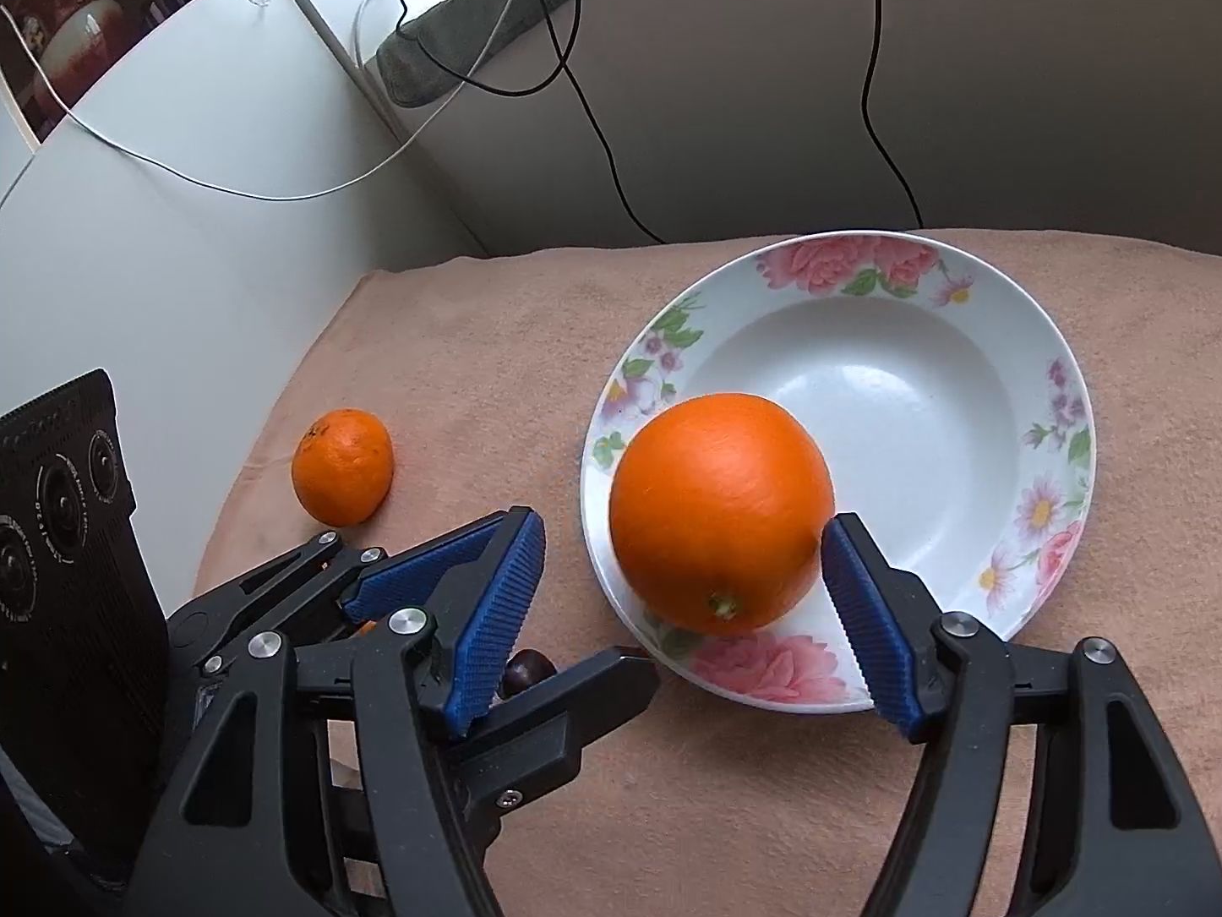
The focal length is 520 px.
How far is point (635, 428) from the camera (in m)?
0.201
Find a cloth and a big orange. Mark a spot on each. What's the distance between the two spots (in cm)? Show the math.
Cloth: at (715, 822), depth ≈ 12.4 cm
Big orange: at (719, 499), depth ≈ 11.3 cm
Gap in the image plane ≈ 11.6 cm
Depth gap = 12.4 - 11.3 = 1.1 cm
Straight-line distance = sqrt(gap in the image plane^2 + depth gap^2) = sqrt(11.6^2 + 1.1^2) = 11.7 cm
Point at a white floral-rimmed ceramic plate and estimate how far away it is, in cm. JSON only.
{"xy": [940, 395], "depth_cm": 17.7}
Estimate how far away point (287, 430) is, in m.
0.376
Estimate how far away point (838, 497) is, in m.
0.177
